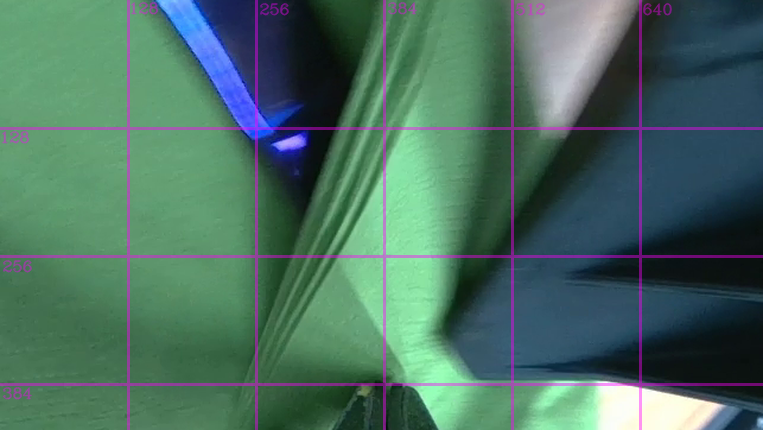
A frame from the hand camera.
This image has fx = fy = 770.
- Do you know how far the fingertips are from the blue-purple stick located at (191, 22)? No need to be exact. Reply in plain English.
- 8 centimetres, roughly.
